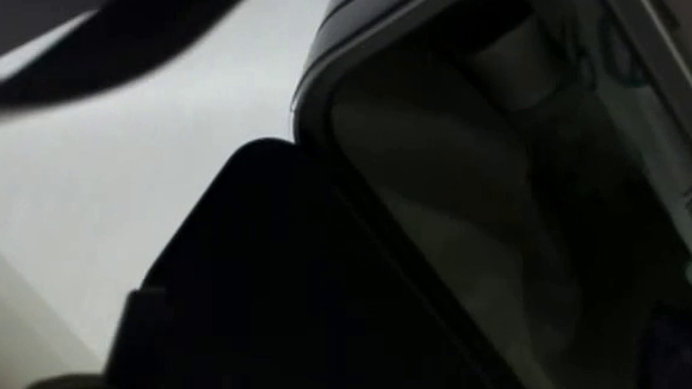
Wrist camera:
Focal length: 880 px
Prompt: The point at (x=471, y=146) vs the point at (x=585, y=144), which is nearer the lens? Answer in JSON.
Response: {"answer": "point at (x=471, y=146)"}

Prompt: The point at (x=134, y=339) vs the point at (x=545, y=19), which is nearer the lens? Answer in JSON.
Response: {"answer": "point at (x=134, y=339)"}

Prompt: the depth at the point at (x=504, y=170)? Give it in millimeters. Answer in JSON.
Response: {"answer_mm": 416}

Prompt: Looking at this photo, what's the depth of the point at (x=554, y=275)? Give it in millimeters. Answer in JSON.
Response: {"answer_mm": 438}

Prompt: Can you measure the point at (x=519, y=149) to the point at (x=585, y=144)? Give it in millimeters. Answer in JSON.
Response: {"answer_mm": 51}

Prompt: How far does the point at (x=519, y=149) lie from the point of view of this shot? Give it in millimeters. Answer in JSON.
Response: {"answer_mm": 433}

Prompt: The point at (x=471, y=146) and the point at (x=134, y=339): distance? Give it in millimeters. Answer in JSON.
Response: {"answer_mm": 272}

